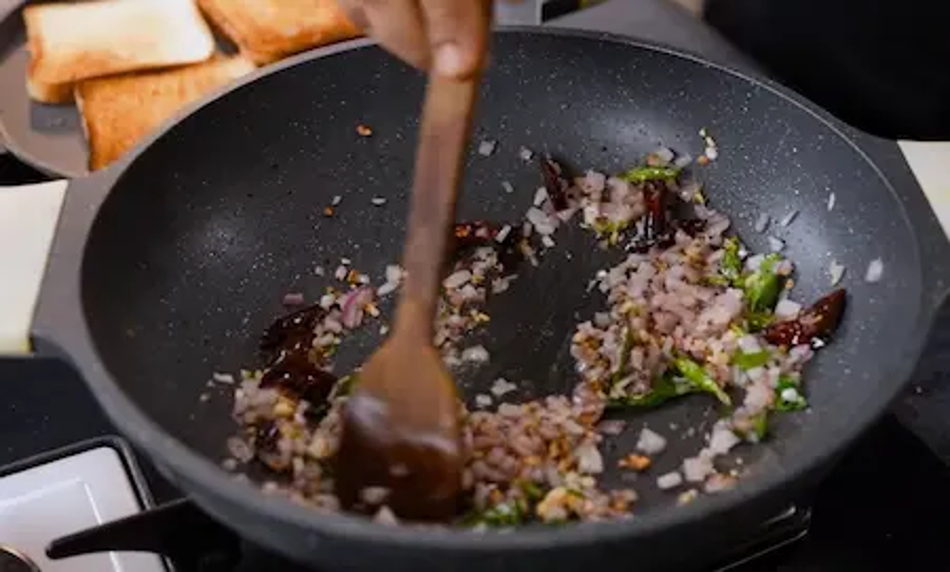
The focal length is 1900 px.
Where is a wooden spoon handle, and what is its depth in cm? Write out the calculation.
Position in the image: (435, 197)
Edges: (416, 332), (452, 81)
Span in the image = sqrt((452 - 416)^2 + (332 - 81)^2) = 254 px
Physical span ≈ 9.4 cm
Depth = focal length * physical span / span in the image = 1900 * 9.4 / 254 = 70.3 cm
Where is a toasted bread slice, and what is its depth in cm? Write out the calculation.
Position in the image: (144, 102)
Edges: (85, 129), (248, 60)
Span in the image = sqrt((248 - 85)^2 + (129 - 60)^2) = 177 px
Physical span ≈ 8.8 cm
Depth = focal length * physical span / span in the image = 1900 * 8.8 / 177 = 94.5 cm
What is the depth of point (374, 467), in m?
0.694
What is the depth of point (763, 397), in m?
0.743
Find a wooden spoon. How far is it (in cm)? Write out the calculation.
Position in the image: (408, 361)
Edges: (395, 513), (446, 79)
Span in the image = sqrt((446 - 395)^2 + (513 - 79)^2) = 437 px
Physical span ≈ 16.1 cm
Depth = focal length * physical span / span in the image = 1900 * 16.1 / 437 = 70.0 cm
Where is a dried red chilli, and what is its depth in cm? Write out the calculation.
Position in the image: (296, 357)
Edges: (292, 313), (305, 399)
Span in the image = sqrt((305 - 292)^2 + (399 - 313)^2) = 87 px
Physical span ≈ 3.6 cm
Depth = focal length * physical span / span in the image = 1900 * 3.6 / 87 = 78.6 cm
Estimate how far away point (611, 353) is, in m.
0.779
